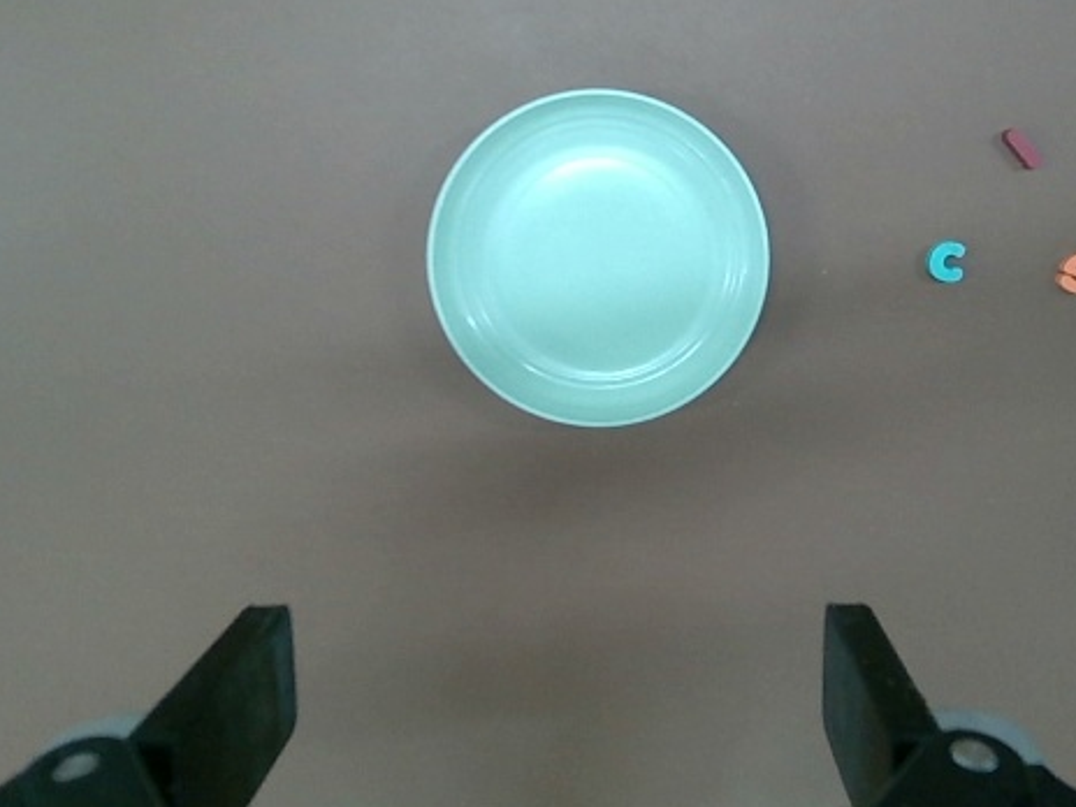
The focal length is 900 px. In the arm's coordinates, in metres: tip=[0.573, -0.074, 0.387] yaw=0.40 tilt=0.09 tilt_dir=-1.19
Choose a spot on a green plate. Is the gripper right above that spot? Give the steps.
Green plate: pixel (597, 228)
Where the gripper would land: (601, 275)
Gap right in the picture: about -0.002 m
Gap up in the picture: about 0.028 m
Picture right, in the arm's axes = (cos(yaw), sin(yaw)) = (cos(0.40), sin(0.40)) = (0.921, 0.389)
Picture up, in the arm's axes = (-sin(yaw), cos(yaw)) = (-0.389, 0.921)
Move = gap right * picture right + gap up * picture up = -0.002 * (0.921, 0.389) + 0.028 * (-0.389, 0.921) = (-0.013, 0.025) m
New position = tip + move = (0.573, -0.074) + (-0.013, 0.025) = (0.560, -0.049) m
Length of the move = sqrt((-0.013)^2 + 0.025^2) = 0.028 m
Lined up (within 0.02 m)? 0.028 >= 0.02, so no
